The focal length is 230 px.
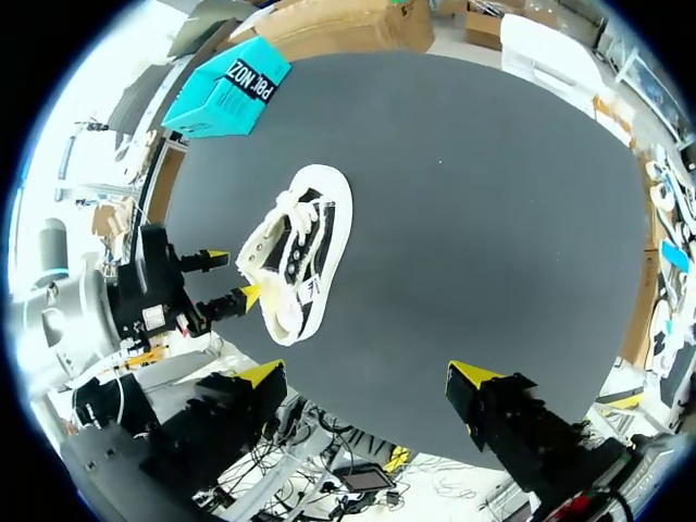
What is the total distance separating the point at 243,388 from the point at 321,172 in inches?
11.12

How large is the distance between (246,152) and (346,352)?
0.452 m

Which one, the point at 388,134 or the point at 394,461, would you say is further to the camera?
the point at 394,461

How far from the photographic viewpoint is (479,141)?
26.0 centimetres

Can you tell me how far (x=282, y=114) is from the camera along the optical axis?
0.369 metres

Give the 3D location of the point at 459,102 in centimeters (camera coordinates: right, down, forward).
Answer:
(15.6, -28.1, 26.4)

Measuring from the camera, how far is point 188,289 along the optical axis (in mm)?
465

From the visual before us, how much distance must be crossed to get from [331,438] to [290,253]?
1.204 metres

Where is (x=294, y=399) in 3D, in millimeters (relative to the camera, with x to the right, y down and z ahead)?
(-351, 626, 1013)

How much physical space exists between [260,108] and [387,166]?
1.182 feet

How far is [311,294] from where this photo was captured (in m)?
0.291

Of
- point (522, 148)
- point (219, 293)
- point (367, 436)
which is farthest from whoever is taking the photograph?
point (367, 436)

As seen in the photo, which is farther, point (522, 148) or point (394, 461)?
point (394, 461)

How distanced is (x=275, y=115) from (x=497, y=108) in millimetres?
432

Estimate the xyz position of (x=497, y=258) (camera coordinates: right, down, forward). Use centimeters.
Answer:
(17.6, -2.5, 26.1)

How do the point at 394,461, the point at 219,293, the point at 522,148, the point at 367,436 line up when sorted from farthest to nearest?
the point at 394,461
the point at 367,436
the point at 219,293
the point at 522,148

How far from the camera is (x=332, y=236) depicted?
0.295 m

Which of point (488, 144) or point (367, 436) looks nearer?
point (488, 144)

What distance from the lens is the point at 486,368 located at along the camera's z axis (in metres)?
0.265

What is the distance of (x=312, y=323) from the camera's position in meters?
0.321

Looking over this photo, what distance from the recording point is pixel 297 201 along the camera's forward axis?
0.871 ft

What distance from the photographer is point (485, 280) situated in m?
0.267

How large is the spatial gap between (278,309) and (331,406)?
7.22 inches
